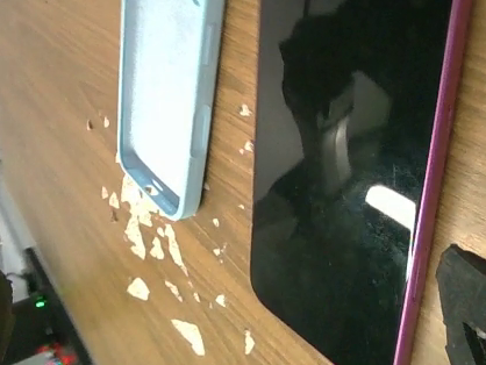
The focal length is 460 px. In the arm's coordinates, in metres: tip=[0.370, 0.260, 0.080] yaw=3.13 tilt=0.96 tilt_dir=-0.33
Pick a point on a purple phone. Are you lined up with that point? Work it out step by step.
Purple phone: pixel (364, 9)
Going straight down, the gripper lands at: (392, 211)
Gap right in the image ≈ -0.012 m
Gap up in the image ≈ 0.057 m
Image right, in the arm's axes = (cos(yaw), sin(yaw)) = (cos(3.13), sin(3.13)) = (-1.000, 0.012)
Image up, in the arm's axes = (-sin(yaw), cos(yaw)) = (-0.012, -1.000)
Move = gap right · image right + gap up · image up = -0.012 · (-1.000, 0.012) + 0.057 · (-0.012, -1.000) = (0.011, -0.057) m
New position = tip + move = (0.370, 0.260) + (0.011, -0.057) = (0.381, 0.203) m
Length of the move = √(0.011² + (-0.057)²) = 0.058 m
Lined up (within 0.02 m)? 0.058 ≥ 0.02, so no
